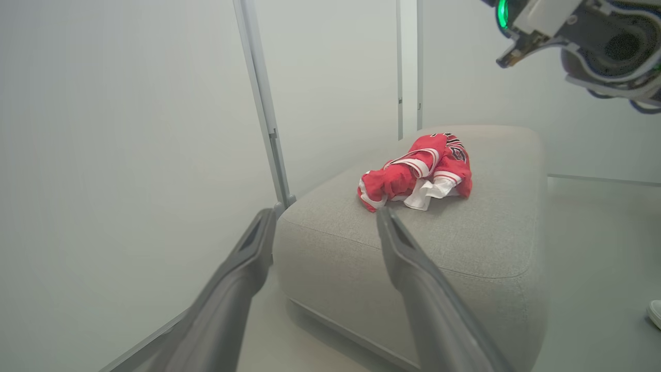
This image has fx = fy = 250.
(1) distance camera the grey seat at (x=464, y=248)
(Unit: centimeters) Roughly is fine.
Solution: The camera is 38 centimeters from the grey seat at (x=464, y=248).
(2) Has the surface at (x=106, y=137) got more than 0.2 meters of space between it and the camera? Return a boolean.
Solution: true
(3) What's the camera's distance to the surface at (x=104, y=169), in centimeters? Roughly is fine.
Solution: The surface at (x=104, y=169) sits about 50 centimeters away.
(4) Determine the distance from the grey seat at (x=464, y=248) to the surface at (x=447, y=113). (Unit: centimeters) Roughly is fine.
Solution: Straight line: 113 centimeters.
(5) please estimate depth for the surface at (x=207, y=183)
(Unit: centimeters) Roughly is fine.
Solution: I'd say 69 centimeters.
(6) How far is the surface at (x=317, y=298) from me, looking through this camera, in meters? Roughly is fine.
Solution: The surface at (x=317, y=298) sits about 0.54 meters away.
